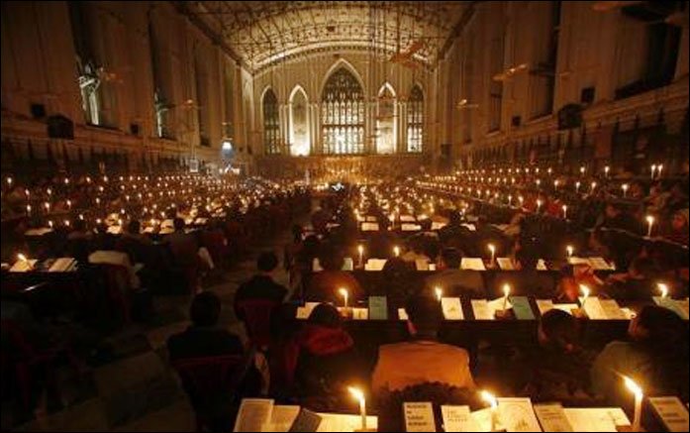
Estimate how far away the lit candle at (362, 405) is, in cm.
232.8
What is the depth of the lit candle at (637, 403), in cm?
226.6
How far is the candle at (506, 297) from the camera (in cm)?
453.9
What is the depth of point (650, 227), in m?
6.496
